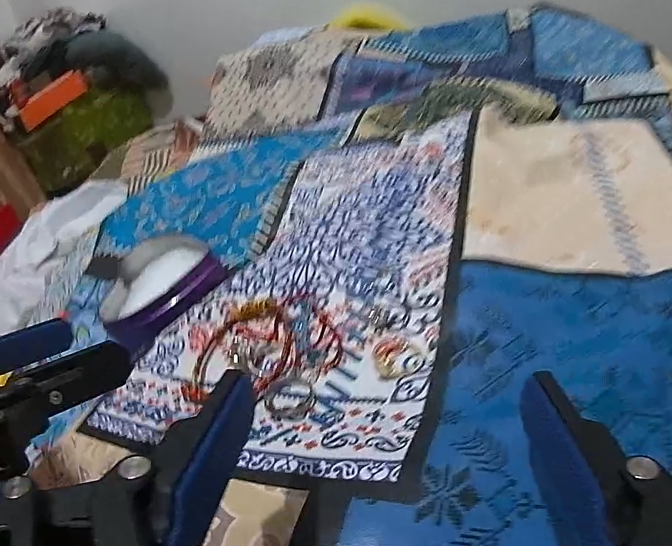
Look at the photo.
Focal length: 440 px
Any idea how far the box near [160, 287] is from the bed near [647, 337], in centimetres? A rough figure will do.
31 centimetres
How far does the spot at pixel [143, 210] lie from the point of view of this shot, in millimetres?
429 millimetres
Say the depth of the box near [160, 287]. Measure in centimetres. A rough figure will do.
31 centimetres
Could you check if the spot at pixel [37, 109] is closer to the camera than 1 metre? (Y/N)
N
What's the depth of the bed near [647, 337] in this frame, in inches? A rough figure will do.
6 inches
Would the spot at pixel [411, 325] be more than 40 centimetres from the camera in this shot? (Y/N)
N
